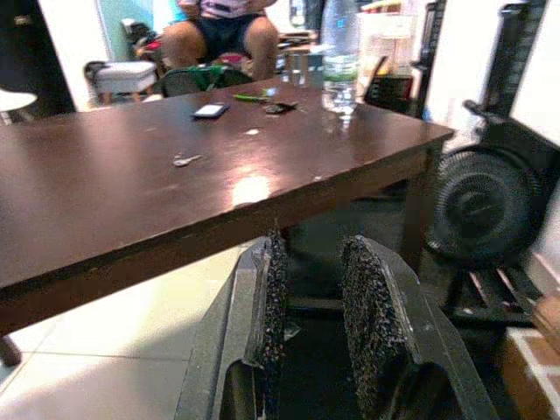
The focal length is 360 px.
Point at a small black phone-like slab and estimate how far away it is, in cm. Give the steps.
Pixel: (211, 109)
Opposite edges: (194, 113), (226, 109)
Span in pixels = √((226 − 194)² + (113 − 109)²) = 32 px
Physical span ≈ 7.7 cm
Depth = focal length × physical span / span in pixels = 360 × 7.7 / 32 = 86.6 cm
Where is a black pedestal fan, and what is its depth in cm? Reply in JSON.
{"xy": [490, 206], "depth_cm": 83.9}
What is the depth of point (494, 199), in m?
0.838
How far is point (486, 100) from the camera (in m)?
1.035
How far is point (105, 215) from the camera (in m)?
0.432
